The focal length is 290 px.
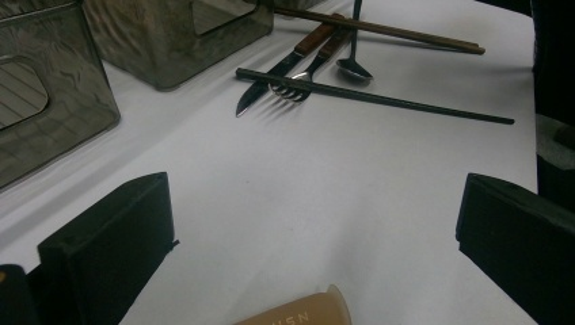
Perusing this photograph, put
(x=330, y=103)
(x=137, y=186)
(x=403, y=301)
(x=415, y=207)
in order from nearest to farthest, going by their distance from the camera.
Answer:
(x=137, y=186)
(x=403, y=301)
(x=415, y=207)
(x=330, y=103)

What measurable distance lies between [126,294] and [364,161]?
0.160 meters

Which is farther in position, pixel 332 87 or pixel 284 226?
pixel 332 87

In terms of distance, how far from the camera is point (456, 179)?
19.6 cm

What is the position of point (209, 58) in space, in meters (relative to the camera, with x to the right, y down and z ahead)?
(-0.063, -0.085, 0.243)

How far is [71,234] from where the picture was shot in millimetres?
57

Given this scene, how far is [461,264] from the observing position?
15.4cm

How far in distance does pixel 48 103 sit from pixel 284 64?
0.173m

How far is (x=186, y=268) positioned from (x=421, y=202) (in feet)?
0.454

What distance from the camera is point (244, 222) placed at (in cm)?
15.7

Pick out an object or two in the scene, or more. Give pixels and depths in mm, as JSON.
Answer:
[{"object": "fork", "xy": [303, 77], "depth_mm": 251}, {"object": "knife", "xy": [284, 62], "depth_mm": 261}, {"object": "spoon", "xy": [353, 67], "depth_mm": 263}, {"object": "brown chopstick", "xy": [379, 27], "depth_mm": 314}]

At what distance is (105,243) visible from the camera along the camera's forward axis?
0.061m

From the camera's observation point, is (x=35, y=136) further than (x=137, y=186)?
Yes

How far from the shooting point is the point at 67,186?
0.159 m

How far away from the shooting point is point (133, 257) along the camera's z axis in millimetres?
70

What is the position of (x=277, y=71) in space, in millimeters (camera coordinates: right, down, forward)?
(-7, -78, 251)

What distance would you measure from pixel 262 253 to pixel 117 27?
0.187 meters

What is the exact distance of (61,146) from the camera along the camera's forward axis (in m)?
0.168
